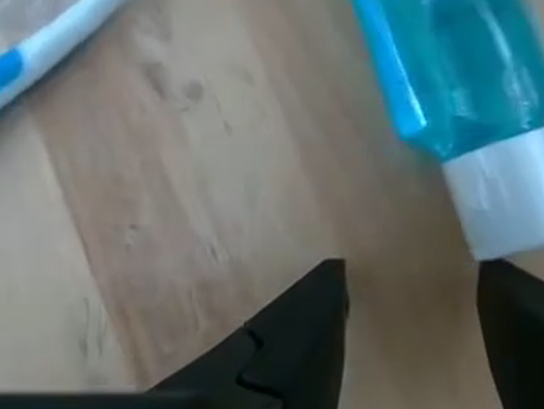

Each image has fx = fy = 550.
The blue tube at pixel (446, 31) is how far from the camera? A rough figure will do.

~9 centimeters.

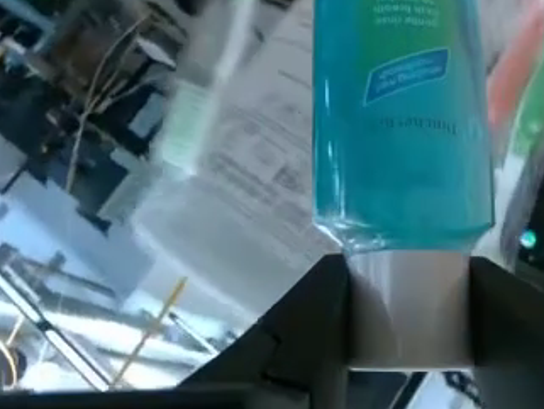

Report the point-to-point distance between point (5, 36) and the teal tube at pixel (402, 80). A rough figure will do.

~485 centimeters.

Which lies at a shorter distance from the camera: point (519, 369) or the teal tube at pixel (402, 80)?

Point (519, 369).

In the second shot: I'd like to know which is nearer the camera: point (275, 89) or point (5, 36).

Point (275, 89).

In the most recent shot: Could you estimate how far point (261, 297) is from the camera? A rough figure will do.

~24 centimeters.

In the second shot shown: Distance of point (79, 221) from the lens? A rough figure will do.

~472 centimeters.

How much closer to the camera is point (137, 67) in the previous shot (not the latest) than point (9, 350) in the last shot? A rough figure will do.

415 centimeters.

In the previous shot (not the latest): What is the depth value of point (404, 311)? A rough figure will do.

~11 centimeters.

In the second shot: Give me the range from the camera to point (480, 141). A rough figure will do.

~10 centimeters.

